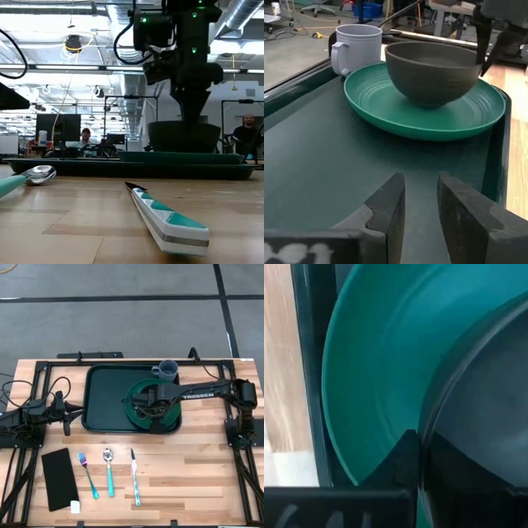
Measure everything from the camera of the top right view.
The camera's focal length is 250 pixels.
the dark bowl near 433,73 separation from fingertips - 23cm
